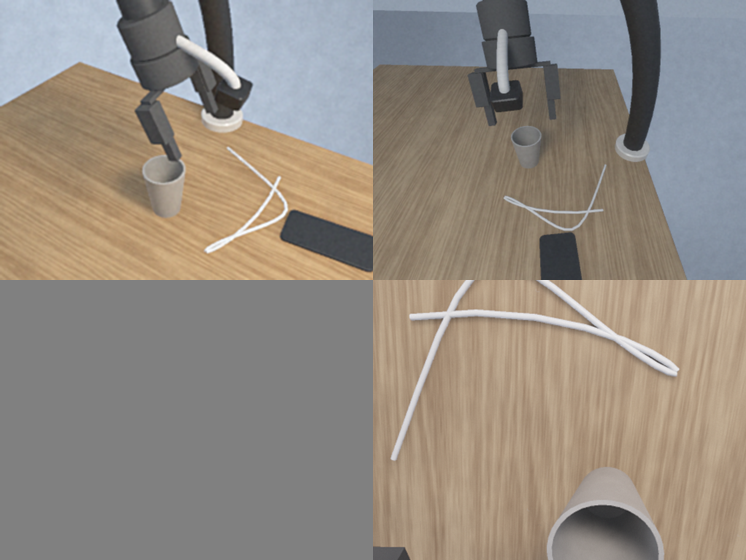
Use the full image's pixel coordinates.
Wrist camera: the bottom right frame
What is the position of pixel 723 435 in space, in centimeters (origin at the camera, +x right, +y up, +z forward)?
(13.2, -1.2, 24.6)

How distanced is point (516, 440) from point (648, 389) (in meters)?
0.12

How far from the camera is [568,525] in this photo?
22.5cm

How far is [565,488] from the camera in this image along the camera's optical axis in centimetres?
27.7

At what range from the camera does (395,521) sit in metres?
0.31

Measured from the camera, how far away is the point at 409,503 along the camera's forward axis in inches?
12.01

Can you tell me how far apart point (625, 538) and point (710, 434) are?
0.11 metres

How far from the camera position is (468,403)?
0.910ft

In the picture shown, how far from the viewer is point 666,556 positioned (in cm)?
27.2

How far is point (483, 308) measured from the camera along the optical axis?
0.26 m

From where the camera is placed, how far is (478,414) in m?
0.28

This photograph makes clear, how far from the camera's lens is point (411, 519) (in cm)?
30.8

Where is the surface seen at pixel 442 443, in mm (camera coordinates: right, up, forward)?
(-104, -22, 288)

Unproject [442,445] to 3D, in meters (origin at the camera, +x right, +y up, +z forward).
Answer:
(-0.104, -0.023, 0.289)
